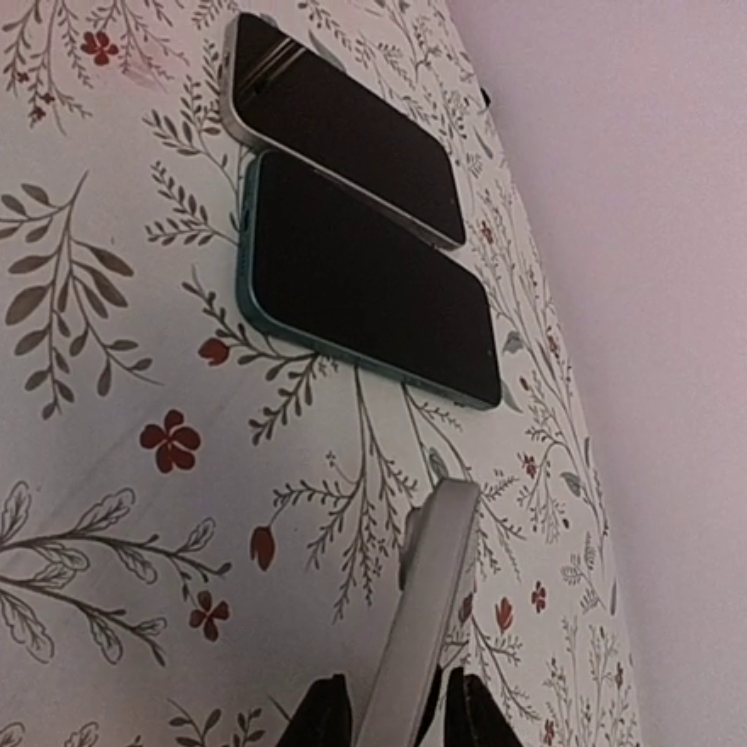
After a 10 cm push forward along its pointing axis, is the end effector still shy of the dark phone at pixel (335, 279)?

Yes.

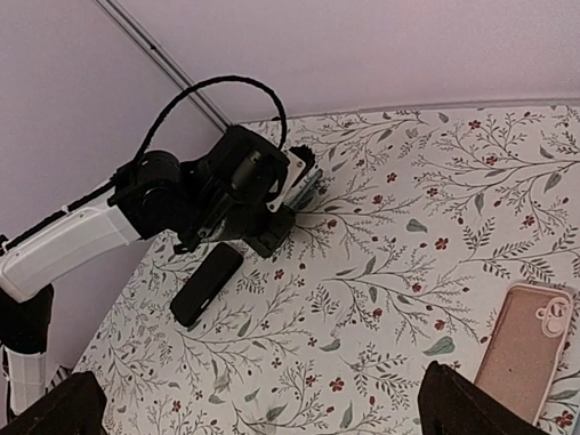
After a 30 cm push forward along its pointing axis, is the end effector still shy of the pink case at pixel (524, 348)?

No.

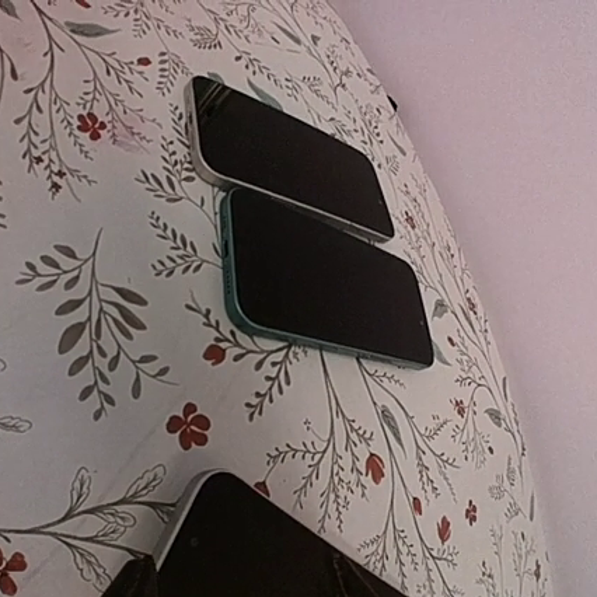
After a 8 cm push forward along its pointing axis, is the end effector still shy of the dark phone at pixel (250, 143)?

Yes.

